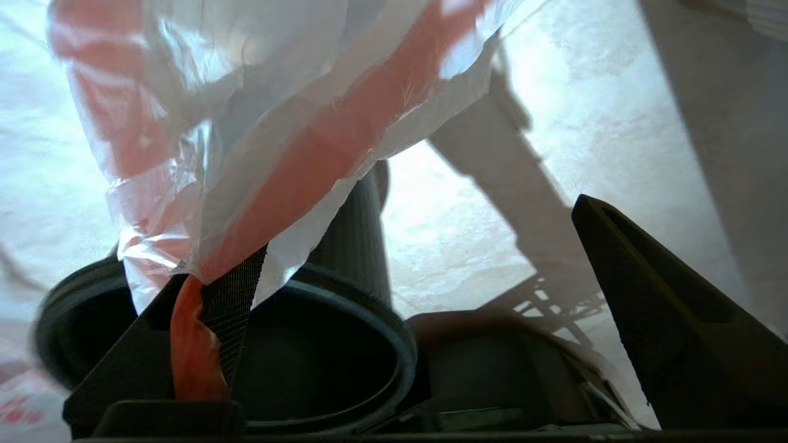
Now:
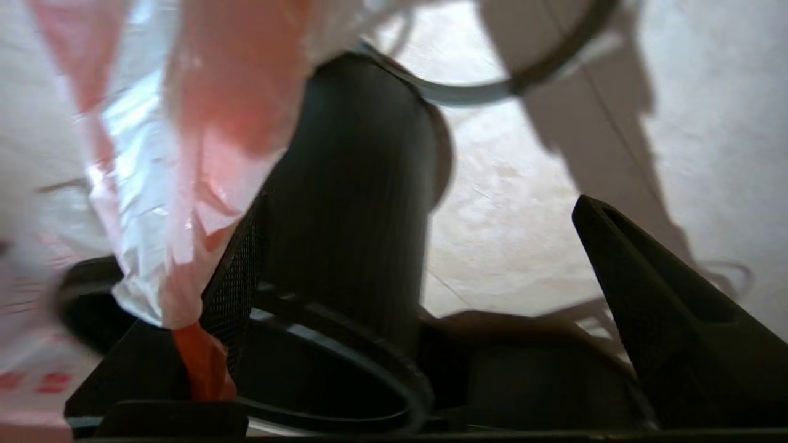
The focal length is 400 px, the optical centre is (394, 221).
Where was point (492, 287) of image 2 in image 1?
[436, 287]
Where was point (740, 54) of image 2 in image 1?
[590, 61]
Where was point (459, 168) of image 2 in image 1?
[394, 179]
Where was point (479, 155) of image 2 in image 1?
[409, 163]
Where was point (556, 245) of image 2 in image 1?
[484, 236]
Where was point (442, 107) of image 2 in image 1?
hidden
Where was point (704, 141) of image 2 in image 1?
[581, 131]
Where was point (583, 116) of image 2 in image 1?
[488, 120]
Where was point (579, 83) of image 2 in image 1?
[481, 93]
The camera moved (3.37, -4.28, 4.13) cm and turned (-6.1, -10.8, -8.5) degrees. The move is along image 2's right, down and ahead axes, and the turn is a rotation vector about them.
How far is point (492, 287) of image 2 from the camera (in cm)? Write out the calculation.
In image 1: (436, 287)
Lens distortion: small
Corrected for the turn = (436, 287) rotated by (6.1, 10.8, 8.5) degrees = (506, 257)
Disparity in y = 257 - 287 = -30 px
Pixels from centre = 257 - 221 = 36 px
Depth = (focal length * move down - pixels from centre * move ahead) / disparity = (400 * (-4.28) - 36 * 4.13) / (-30) = (-1712 - 148.68) / (-30) = -1860.68 / (-30) = 62.0 cm
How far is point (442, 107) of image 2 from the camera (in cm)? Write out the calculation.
In image 1: hidden, so can't triangulate
Depth by eye ≈ 41.5 cm
